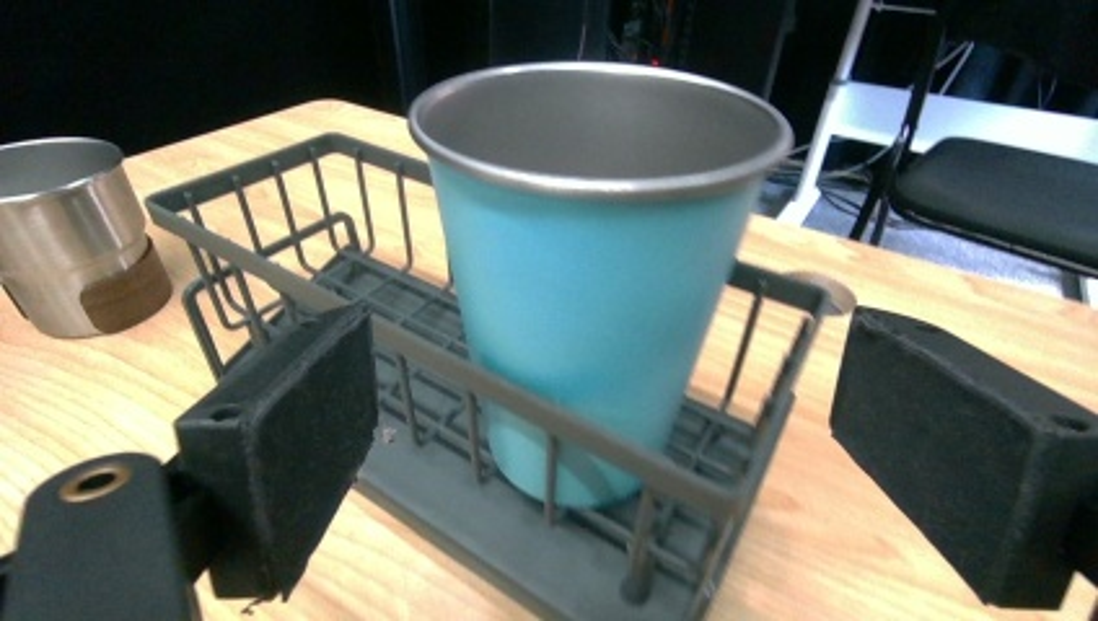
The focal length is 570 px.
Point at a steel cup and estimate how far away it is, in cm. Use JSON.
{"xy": [71, 234], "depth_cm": 26.7}
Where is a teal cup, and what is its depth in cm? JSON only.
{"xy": [596, 272], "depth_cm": 11.2}
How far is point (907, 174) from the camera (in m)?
0.92
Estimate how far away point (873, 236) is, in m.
1.11
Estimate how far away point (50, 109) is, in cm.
97.6
